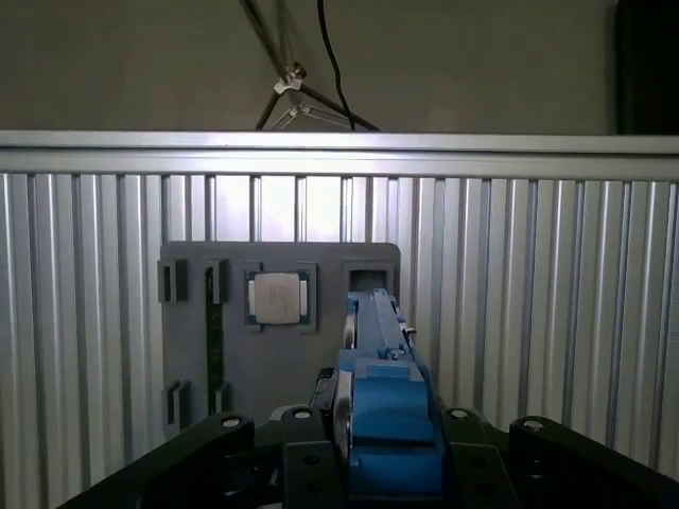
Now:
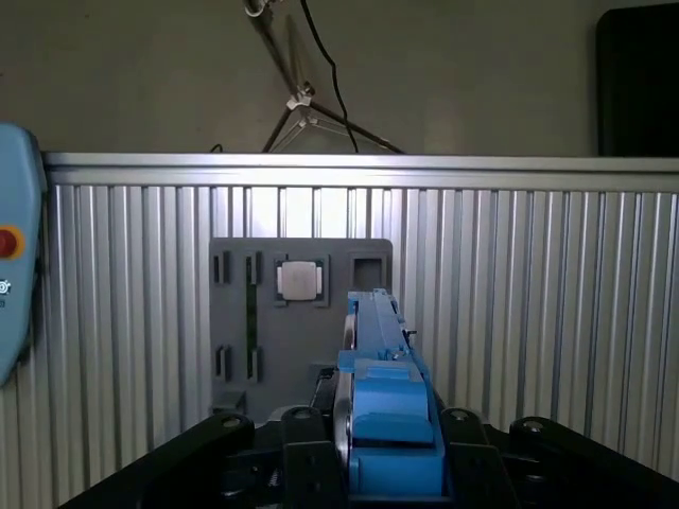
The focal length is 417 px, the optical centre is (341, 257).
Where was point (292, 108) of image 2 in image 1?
[280, 92]
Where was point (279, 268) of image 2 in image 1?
[251, 282]
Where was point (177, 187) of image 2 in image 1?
[119, 175]
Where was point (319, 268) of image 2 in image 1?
[304, 282]
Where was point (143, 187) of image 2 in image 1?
[74, 175]
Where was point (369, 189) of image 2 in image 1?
[370, 178]
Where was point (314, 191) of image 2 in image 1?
[298, 181]
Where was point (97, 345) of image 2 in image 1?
[16, 378]
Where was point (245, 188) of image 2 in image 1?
[208, 176]
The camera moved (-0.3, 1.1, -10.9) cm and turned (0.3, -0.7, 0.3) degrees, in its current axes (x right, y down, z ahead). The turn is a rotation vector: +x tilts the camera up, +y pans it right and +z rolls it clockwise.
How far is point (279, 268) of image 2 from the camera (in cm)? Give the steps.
Same point in image 1: (251, 282)
Lens distortion: small
Corrected for the turn = (251, 282) rotated by (-0.3, 0.7, -0.3) degrees = (256, 285)
Parallax in x = 256 − 279 = -23 px
Pixels from centre = 256 − 341 = -85 px
Depth = (focal length × move right − pixels from centre × move ahead) / parallax = (417 × (-0.3) − (-85) × (-10.9)) / (-23) = (-125.1 − 926.5) / (-23) = -1051.6 / (-23) = 45.7 cm
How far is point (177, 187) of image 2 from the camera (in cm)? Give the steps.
Same point in image 1: (119, 175)
Lens distortion: small
Corrected for the turn = (119, 175) rotated by (-0.3, 0.7, -0.3) degrees = (125, 179)
Parallax in x = 125 − 177 = -52 px
Pixels from centre = 125 − 341 = -216 px
Depth = (focal length × move right − pixels from centre × move ahead) / parallax = (417 × (-0.3) − (-216) × (-10.9)) / (-52) = (-125.1 − 2354.4) / (-52) = -2479.5 / (-52) = 47.7 cm
